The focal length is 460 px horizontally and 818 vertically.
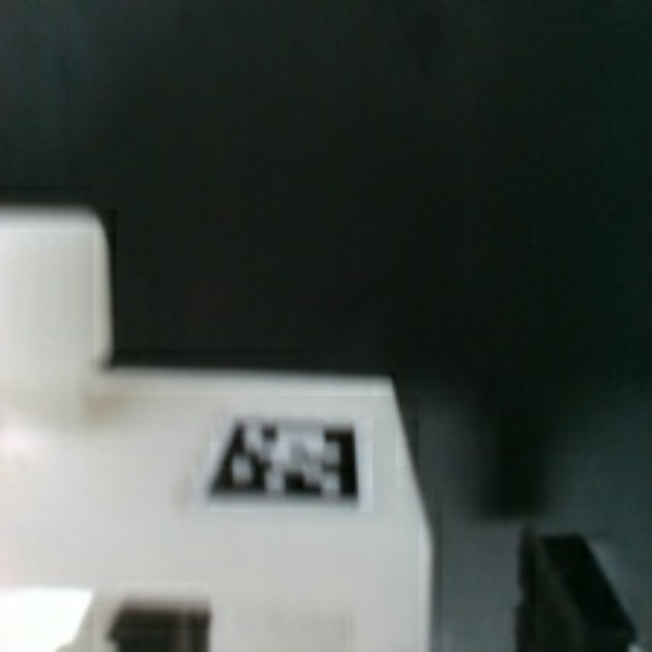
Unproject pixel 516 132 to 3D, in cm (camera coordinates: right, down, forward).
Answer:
(3.5, -2.0, 8.6)

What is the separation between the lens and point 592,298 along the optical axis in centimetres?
8.9

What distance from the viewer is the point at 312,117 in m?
0.087

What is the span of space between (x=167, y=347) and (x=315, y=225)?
3.3cm

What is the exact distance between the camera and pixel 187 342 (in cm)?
9.2

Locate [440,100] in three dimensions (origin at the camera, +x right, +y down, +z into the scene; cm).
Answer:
(2.1, -2.3, 8.6)

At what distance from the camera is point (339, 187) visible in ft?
0.289

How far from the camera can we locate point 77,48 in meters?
0.086

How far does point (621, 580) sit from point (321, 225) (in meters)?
0.075

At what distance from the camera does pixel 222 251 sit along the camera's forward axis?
90 mm

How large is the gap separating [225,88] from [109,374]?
4.0 cm

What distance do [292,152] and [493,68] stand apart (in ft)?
0.125

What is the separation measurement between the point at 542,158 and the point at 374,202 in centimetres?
3.2

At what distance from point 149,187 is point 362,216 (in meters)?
0.041

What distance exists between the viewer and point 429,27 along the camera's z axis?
0.084 m

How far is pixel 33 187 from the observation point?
0.294 ft

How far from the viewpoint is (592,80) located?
84 millimetres

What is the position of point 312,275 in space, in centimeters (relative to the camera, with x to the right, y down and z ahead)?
(-0.3, -0.5, 9.0)
